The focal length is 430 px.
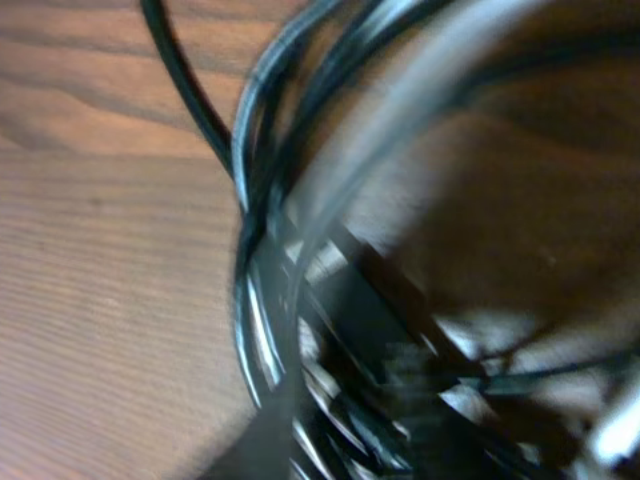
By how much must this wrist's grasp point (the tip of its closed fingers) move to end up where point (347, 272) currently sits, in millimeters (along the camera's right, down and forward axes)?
(3, -26, 18)

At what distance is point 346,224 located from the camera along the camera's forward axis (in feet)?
0.372

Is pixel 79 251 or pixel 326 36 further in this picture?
pixel 79 251

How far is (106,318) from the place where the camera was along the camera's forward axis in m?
0.163

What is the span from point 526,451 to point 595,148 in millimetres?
76

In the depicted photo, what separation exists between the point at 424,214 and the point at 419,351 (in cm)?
3.5

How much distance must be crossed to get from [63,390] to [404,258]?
0.160 metres

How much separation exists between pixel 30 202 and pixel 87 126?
0.147 feet

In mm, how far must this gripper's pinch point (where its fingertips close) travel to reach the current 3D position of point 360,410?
26

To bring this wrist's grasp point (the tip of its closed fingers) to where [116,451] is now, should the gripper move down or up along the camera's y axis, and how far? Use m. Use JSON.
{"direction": "down", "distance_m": 0.052}

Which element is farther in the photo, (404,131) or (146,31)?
(146,31)

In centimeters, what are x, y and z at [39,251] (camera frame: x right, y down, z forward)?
(-10.7, 0.4, 17.0)

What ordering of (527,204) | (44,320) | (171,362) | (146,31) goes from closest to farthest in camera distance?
(527,204), (146,31), (171,362), (44,320)

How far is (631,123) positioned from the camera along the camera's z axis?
8.3cm

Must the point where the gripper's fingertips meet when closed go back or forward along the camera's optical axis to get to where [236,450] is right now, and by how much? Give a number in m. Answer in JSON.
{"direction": "back", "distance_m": 0.034}

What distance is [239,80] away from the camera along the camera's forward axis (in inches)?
4.64

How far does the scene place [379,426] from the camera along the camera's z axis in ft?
0.380

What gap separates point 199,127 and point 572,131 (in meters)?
0.096

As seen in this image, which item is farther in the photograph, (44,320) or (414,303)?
(44,320)

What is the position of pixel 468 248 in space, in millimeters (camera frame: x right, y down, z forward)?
(36, 2, 102)

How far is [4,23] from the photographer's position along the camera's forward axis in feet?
0.491

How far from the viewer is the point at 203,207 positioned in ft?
0.435

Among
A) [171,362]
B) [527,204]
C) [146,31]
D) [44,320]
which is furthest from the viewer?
[44,320]

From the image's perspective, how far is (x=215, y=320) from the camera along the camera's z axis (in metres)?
0.141

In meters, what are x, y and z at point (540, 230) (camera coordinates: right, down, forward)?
(0.050, -0.002, 0.095)

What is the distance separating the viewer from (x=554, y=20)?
8.5cm

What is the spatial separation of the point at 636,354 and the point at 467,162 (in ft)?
0.186
